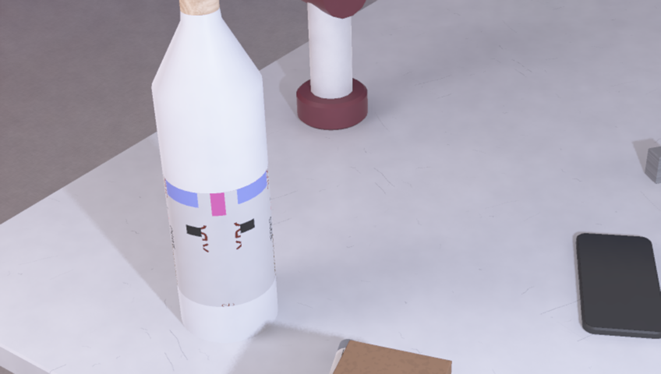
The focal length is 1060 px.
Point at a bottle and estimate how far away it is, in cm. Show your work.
Location: (216, 178)
Edges: (163, 174), (267, 167)
Apparent size = √((267 - 163)² + (174 - 167)²) = 104 px
True size ≈ 8.5 cm
Distance from the camera = focal length · true size / apparent size = 1060 · 8.5 / 104 = 86.6 cm
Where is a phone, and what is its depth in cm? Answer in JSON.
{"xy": [618, 286], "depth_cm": 96.7}
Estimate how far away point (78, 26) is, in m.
3.323
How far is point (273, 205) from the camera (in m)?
1.115
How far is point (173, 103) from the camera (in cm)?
81.0
